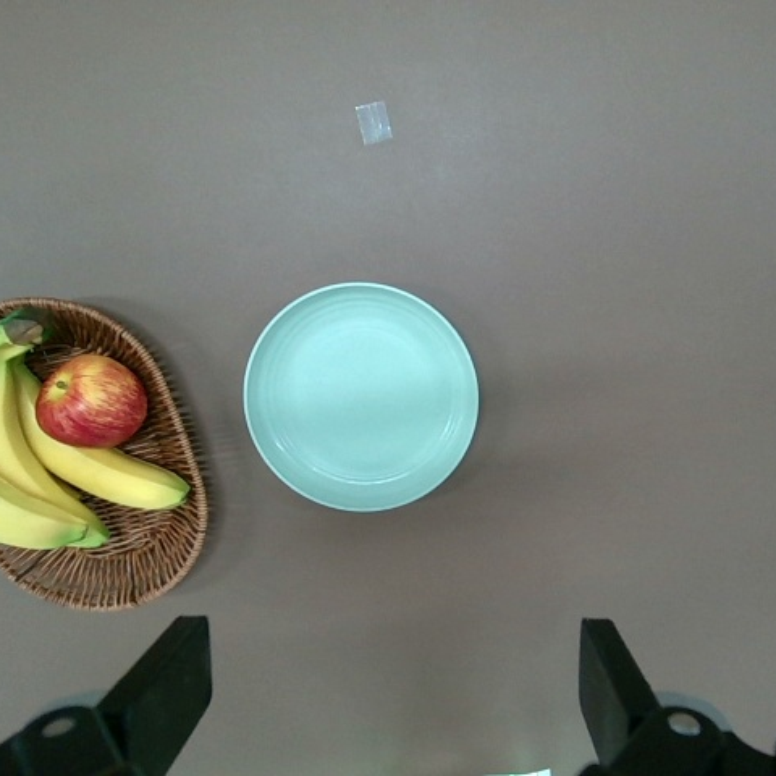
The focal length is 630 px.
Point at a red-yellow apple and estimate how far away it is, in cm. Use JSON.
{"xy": [92, 404], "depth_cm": 47.5}
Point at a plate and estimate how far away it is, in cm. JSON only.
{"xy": [361, 383], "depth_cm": 54.6}
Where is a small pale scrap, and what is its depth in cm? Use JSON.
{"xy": [375, 130], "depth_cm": 50.6}
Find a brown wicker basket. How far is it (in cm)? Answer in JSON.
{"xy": [152, 548], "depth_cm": 56.7}
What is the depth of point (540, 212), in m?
0.52
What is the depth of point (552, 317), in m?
0.54
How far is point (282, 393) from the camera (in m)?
0.54
